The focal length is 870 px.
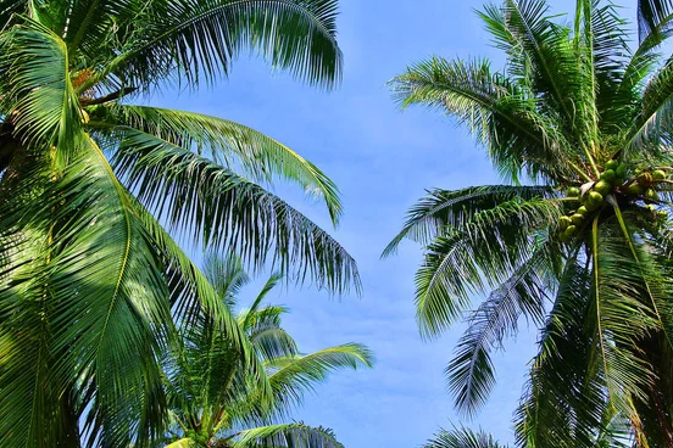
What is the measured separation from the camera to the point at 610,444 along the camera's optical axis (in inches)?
405

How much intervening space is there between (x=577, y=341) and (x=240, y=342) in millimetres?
4828

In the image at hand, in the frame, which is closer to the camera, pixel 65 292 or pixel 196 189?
pixel 65 292

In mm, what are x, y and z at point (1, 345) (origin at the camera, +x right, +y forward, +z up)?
(-2354, 6130, -853)

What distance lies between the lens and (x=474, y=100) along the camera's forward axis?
41.1ft

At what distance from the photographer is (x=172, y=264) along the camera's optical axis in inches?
290

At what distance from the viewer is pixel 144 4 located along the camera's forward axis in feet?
27.6

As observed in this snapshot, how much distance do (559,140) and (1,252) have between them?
725cm

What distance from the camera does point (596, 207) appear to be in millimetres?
10835

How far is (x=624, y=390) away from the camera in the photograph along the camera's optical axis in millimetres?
9036

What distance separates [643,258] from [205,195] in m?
5.48

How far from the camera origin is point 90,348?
222 inches

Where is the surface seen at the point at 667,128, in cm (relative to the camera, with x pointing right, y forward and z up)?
(385, 1013, 111)

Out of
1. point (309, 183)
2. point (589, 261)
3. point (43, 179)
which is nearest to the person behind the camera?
point (43, 179)

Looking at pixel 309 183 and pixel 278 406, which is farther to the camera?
pixel 278 406

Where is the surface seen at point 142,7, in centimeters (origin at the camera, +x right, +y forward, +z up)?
(-188, 841, 209)

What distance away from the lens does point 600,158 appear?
11.4 metres

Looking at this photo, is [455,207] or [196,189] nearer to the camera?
[196,189]

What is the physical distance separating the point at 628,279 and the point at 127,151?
5888mm

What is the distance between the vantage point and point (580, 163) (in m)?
11.5

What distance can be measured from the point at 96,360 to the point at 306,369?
9874 mm

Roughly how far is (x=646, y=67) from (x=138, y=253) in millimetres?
8924

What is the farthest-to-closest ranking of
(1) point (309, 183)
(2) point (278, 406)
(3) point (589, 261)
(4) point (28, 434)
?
1. (2) point (278, 406)
2. (3) point (589, 261)
3. (1) point (309, 183)
4. (4) point (28, 434)
